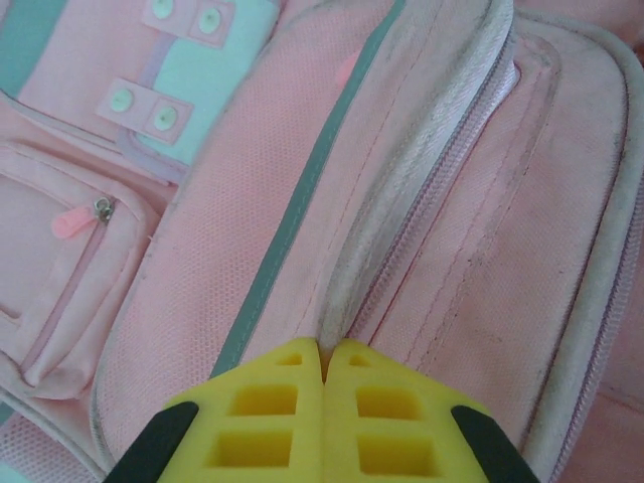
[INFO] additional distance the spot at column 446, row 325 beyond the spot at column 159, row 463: 59 mm.
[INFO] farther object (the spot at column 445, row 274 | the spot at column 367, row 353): The spot at column 445, row 274.
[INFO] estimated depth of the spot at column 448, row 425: 58 mm.
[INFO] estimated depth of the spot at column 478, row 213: 115 mm.
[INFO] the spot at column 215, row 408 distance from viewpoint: 63 mm.
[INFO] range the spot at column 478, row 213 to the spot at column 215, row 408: 89 mm.
